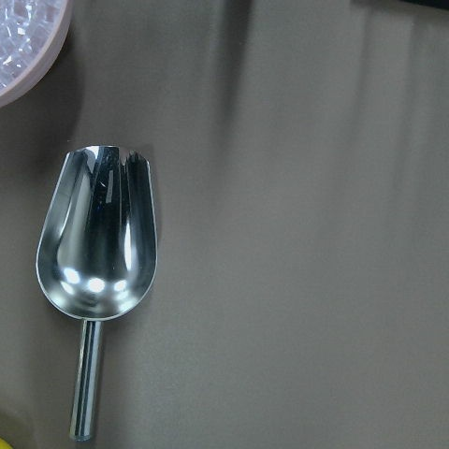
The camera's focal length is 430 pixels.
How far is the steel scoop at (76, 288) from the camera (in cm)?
34.7
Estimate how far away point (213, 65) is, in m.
0.377
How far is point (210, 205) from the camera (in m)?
0.384
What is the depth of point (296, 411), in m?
0.393
